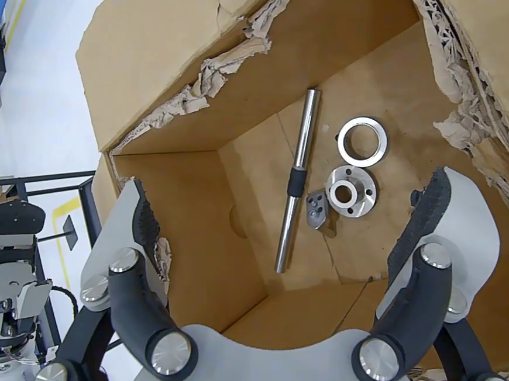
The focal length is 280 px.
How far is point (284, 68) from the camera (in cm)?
24.5
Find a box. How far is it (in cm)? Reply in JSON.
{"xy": [467, 6], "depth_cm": 10.6}
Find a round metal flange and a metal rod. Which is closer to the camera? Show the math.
Round metal flange: pixel (350, 186), depth ≈ 27.9 cm
Metal rod: pixel (295, 189), depth ≈ 32.2 cm
Comparison: 27.9 < 32.2
Closer to the camera: round metal flange
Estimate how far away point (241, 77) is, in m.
0.23
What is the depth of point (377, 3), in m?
0.20
